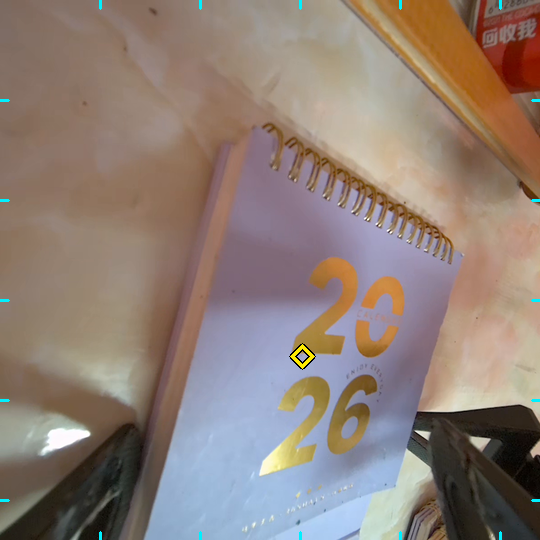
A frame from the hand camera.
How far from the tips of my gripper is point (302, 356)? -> 3.6 centimetres
